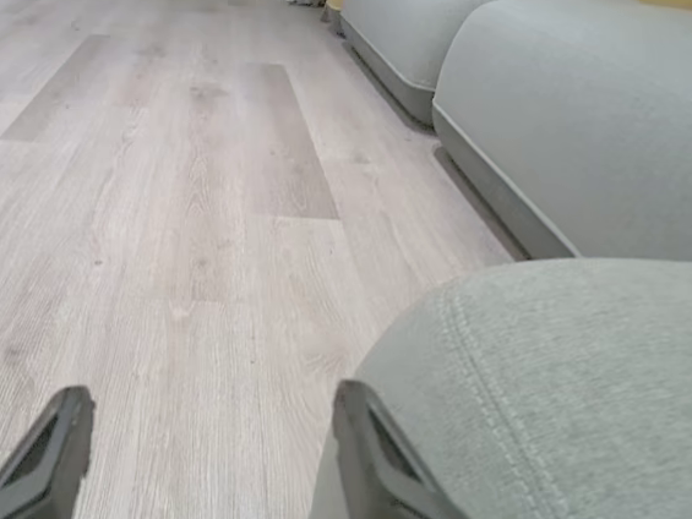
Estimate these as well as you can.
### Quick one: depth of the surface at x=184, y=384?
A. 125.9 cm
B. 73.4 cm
B

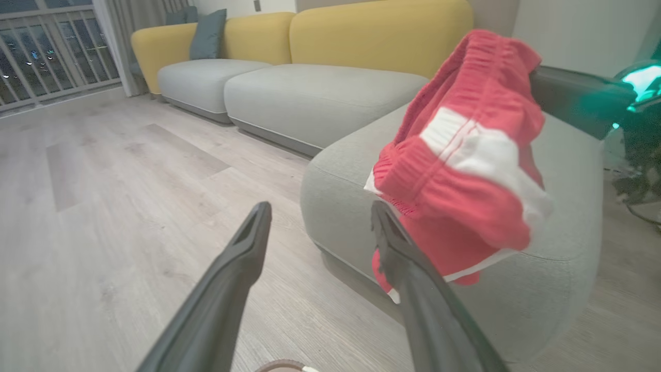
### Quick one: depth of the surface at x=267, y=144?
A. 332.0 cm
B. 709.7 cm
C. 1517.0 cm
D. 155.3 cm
D

